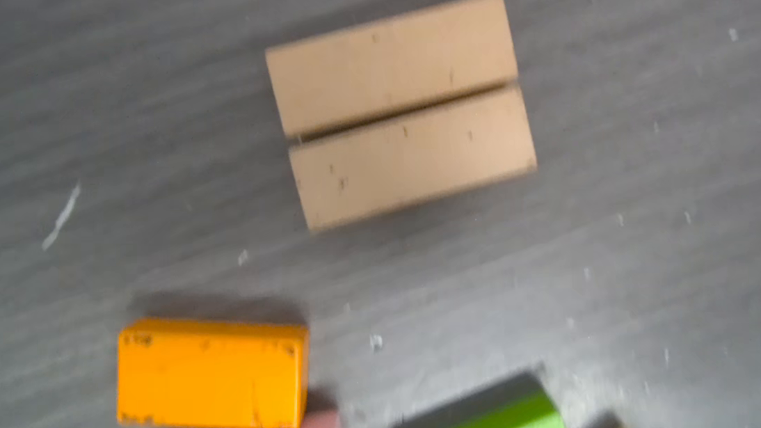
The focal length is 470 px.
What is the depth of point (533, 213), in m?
0.162
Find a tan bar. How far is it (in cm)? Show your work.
Location: (367, 72)
Edge pixels: (275, 96), (510, 36)
Span in pixels = sqrt((510 - 275)^2 + (96 - 36)^2) = 243 px
Actual span: about 7.4 cm
Depth = focal length * actual span / span in pixels = 470 * 7.4 / 243 = 14.3 cm
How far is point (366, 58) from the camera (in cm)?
14.2
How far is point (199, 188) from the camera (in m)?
0.157
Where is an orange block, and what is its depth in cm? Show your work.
Location: (205, 376)
Edge pixels: (118, 371), (306, 380)
Span in pixels = sqrt((306 - 118)^2 + (380 - 371)^2) = 188 px
Actual span: about 5.9 cm
Depth = focal length * actual span / span in pixels = 470 * 5.9 / 188 = 14.8 cm
